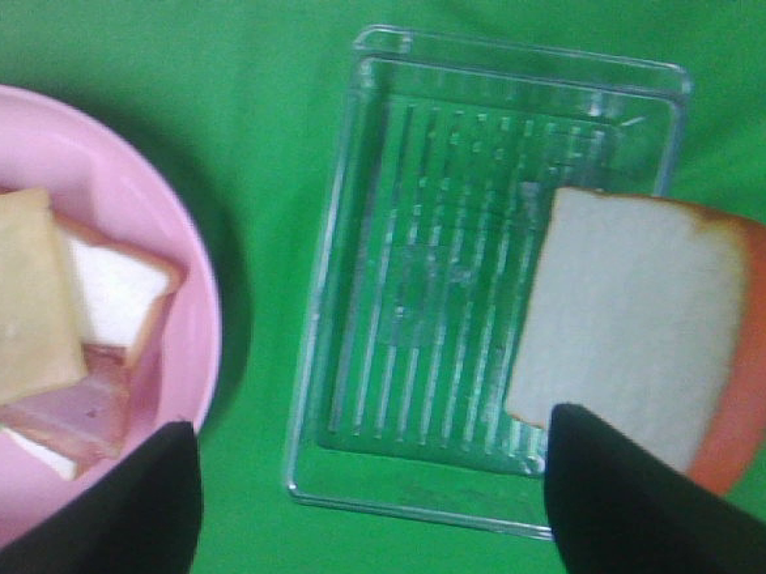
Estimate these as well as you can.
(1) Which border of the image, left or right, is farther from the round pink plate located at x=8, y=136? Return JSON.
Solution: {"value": "right"}
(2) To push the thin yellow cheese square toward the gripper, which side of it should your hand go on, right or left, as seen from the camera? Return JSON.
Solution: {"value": "left"}
